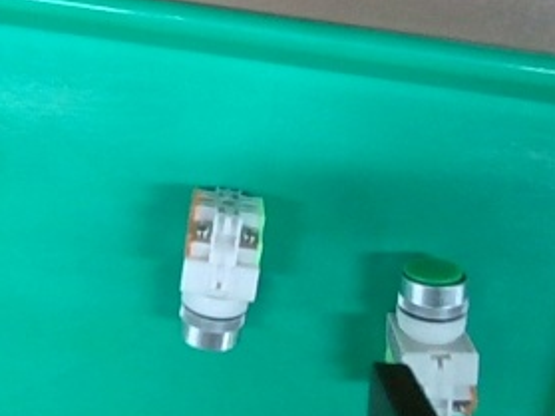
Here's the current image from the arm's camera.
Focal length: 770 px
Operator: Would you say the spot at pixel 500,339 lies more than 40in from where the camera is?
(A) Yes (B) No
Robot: (B)
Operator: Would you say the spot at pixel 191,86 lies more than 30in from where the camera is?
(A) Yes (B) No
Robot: (B)
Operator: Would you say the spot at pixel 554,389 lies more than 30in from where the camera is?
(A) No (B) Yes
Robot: (A)
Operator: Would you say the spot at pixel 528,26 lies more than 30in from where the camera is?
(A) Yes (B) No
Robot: (B)
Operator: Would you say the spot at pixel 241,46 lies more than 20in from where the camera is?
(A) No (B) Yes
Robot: (A)
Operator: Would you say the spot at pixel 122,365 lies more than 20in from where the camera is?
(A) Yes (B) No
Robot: (B)
